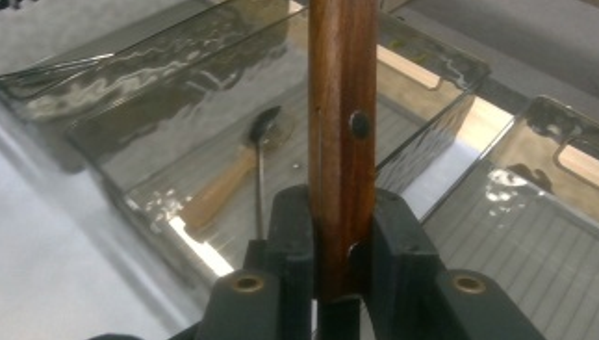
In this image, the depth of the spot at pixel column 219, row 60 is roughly 30.6 centimeters.
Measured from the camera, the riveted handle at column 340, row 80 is 8.5 centimeters away.
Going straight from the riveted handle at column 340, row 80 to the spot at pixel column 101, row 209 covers 26.6 centimeters.
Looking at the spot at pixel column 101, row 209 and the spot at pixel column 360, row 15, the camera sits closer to the spot at pixel column 360, row 15.
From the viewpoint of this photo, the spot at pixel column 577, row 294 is 27.0 centimeters away.
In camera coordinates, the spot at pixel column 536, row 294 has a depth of 26.9 centimeters.
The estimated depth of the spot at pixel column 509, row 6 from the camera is 192.2 centimeters.
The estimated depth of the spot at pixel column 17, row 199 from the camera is 29.7 centimeters.
